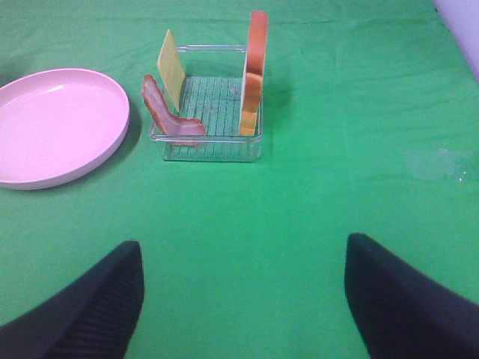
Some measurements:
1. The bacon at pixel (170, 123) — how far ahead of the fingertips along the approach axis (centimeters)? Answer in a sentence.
Along the gripper's pointing direction, the bacon at pixel (170, 123) lies ahead of the fingertips by 37.7 centimeters.
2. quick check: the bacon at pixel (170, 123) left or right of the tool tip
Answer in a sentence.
Compared with the jaws, the bacon at pixel (170, 123) is off to the left.
